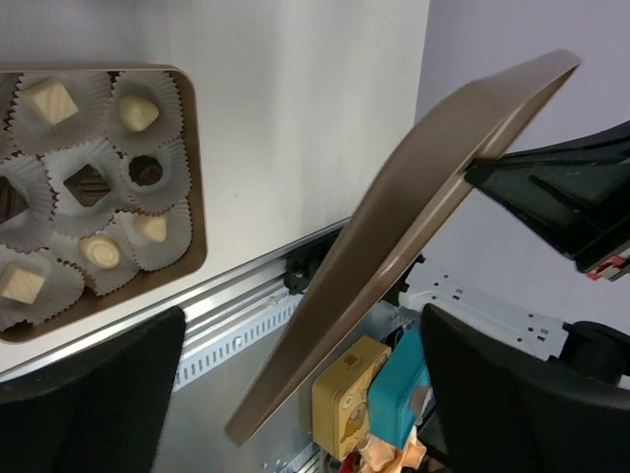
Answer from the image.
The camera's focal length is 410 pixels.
Does the end effector need a leftward or rightward shift to align with the pleated white paper cup? left
Where along the depth axis is the chocolate, counting from the camera (centimeters)? 29.2 centimetres
If the hand keeps moving straight where it points, how far until the fingertips are level with the brown tin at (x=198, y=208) (centimeters)? 19.9 centimetres
